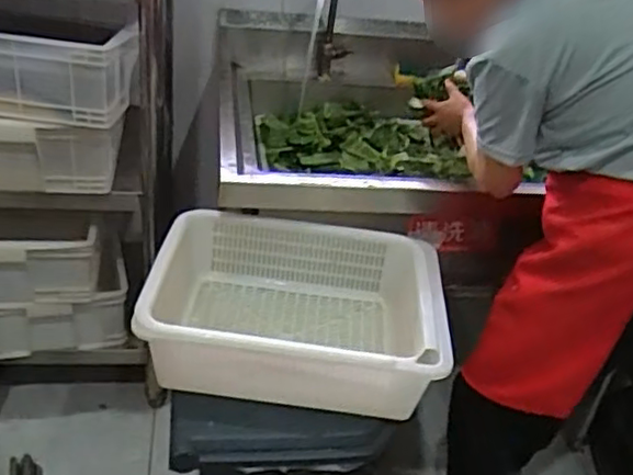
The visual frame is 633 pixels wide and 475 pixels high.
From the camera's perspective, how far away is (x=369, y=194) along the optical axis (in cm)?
129.1

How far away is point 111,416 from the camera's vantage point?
5.802ft

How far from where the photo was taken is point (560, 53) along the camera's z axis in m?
0.944

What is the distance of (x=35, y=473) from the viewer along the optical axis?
1548 mm

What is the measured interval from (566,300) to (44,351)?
113.3cm

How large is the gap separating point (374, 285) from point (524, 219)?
12.76 inches

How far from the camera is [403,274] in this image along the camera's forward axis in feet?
4.330

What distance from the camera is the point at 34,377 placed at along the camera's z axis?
1.799 meters

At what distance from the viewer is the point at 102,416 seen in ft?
5.805

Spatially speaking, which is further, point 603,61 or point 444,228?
point 444,228

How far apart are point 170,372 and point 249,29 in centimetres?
71.2

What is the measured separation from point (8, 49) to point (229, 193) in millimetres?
424

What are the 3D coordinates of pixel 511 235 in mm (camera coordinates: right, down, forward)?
(384, -5, 1407)

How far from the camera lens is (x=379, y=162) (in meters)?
1.488

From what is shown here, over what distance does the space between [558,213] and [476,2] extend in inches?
18.75

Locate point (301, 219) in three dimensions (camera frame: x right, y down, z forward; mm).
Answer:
(-28, -32, 1288)

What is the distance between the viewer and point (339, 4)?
4.556ft

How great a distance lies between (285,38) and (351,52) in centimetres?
16.0

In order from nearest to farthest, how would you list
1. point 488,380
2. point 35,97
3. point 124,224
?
point 35,97, point 488,380, point 124,224

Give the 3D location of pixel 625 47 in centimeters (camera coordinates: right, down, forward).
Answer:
(40.3, -24.8, 93.0)

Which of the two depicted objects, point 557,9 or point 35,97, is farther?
point 35,97

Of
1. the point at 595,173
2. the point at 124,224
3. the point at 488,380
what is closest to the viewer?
the point at 595,173
